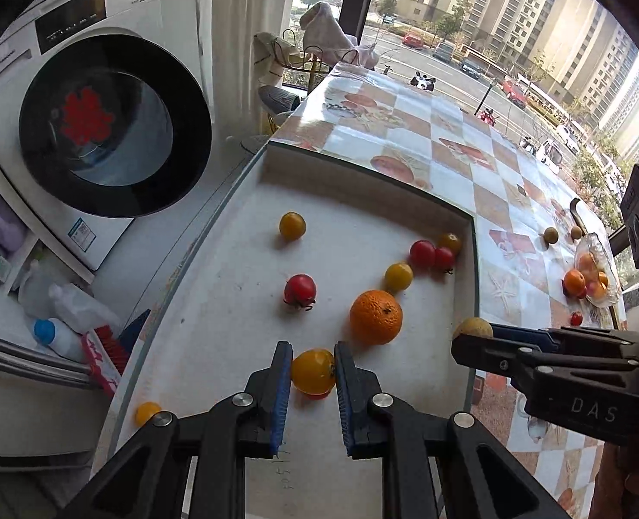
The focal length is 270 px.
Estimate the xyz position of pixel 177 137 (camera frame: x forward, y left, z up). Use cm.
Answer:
(42.9, 27.4, 24.5)

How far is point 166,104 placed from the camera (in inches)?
14.08

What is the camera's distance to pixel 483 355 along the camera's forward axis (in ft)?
0.375

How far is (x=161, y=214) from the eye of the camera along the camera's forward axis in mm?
852

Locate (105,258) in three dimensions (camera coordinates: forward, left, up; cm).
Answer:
(72.3, 76.2, 2.1)

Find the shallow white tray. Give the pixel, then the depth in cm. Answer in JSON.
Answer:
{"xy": [361, 227], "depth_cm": 23.3}

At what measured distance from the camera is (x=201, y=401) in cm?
14.3

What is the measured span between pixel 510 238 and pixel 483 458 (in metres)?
0.310

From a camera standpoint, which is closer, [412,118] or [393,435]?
[393,435]

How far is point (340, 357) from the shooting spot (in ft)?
0.350

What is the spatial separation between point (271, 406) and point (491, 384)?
0.209m

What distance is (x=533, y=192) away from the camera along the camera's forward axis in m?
0.352

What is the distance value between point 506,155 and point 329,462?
1.791ft

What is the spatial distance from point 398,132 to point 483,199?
14.9 cm

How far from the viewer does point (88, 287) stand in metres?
0.665

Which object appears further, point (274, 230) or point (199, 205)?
point (199, 205)

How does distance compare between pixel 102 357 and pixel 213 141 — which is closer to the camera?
pixel 102 357

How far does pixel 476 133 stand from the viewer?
15.52 inches

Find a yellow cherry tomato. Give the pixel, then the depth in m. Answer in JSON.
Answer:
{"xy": [313, 370], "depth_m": 0.107}
